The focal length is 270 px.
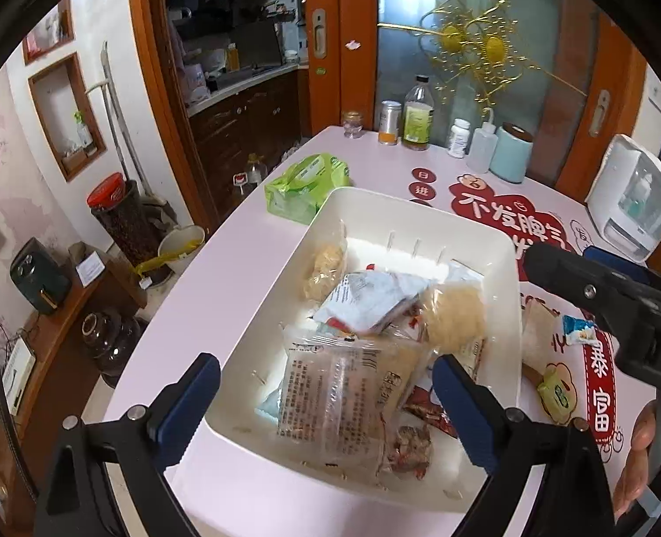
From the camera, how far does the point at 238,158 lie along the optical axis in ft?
4.65

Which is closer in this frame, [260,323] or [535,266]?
[535,266]

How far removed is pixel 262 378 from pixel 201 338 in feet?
0.33

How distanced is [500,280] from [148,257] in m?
1.39

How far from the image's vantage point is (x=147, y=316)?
1.11m

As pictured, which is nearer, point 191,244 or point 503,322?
point 503,322

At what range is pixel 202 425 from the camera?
0.23 meters

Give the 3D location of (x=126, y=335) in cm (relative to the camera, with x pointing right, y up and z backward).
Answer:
(-81.7, -25.8, -83.5)

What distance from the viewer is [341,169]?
445mm

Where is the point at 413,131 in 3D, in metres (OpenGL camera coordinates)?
(0.203, 0.338, -0.582)

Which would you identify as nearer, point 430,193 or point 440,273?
point 440,273

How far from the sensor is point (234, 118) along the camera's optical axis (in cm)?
128.6

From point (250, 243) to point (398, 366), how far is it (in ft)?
0.91

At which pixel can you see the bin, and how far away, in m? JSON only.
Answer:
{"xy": [413, 229], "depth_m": 0.348}

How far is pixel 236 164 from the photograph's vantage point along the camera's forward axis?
4.680 feet

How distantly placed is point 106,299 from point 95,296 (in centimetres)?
6.7

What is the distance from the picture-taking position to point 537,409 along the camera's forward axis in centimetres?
22.7

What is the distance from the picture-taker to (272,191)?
0.41 meters
